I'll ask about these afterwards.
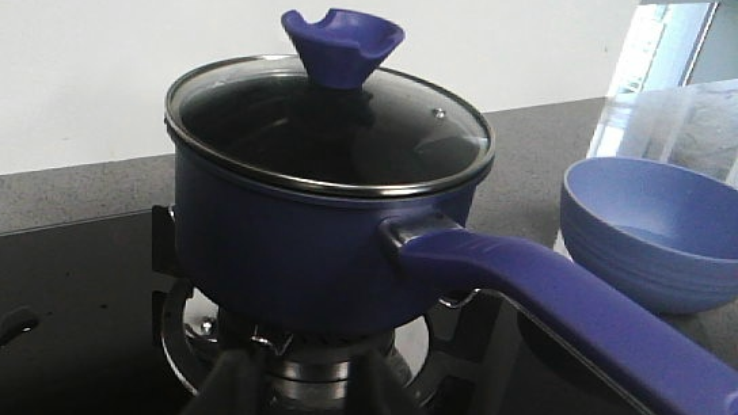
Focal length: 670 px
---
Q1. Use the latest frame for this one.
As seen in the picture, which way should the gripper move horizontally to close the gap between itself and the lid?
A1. left

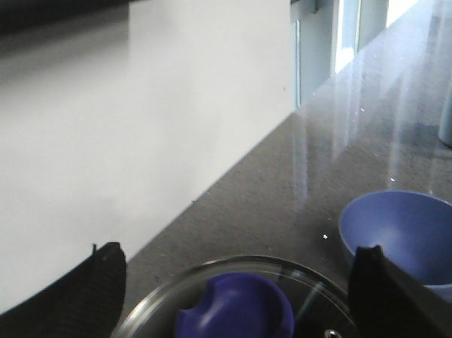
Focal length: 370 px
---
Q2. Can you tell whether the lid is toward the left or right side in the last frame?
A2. right

